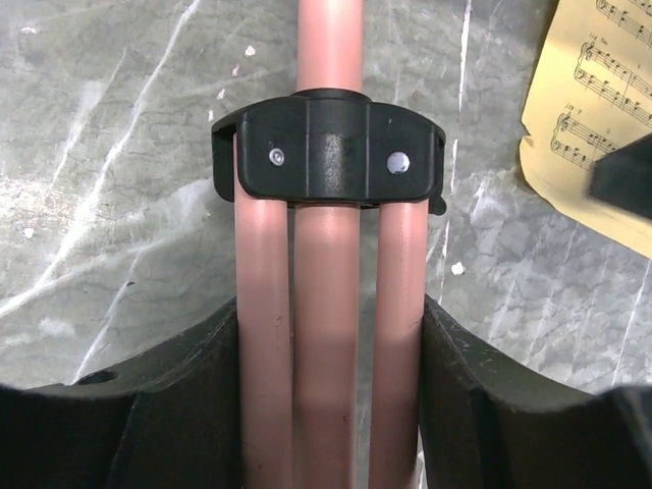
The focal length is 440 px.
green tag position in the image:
Not in the image
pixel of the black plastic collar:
column 330, row 153
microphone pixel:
Microphone not found
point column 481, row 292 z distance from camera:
208 millimetres
